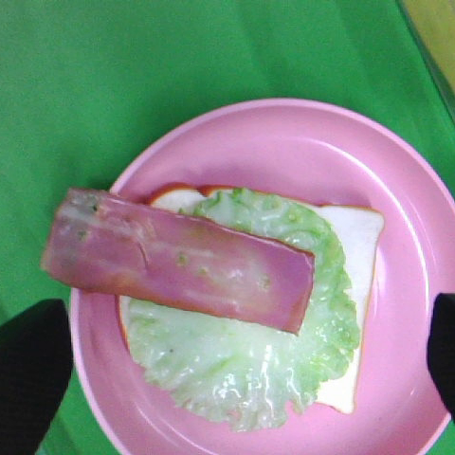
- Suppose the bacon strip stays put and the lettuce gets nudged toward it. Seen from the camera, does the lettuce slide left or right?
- left
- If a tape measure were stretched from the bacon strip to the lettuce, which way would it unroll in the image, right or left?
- right
